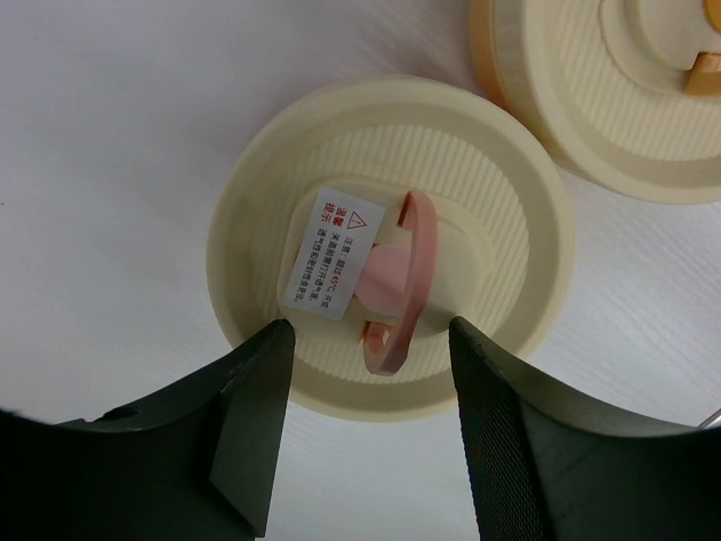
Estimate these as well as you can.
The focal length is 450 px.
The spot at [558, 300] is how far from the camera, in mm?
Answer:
145 millimeters.
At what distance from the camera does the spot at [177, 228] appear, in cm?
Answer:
19.4 centimeters.
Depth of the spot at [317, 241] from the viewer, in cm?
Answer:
13.1 centimeters.
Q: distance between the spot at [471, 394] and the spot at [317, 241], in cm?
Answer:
6.0 centimeters.
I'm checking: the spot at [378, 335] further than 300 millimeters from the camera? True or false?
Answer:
False.
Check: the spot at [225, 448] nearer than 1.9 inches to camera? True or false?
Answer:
False.
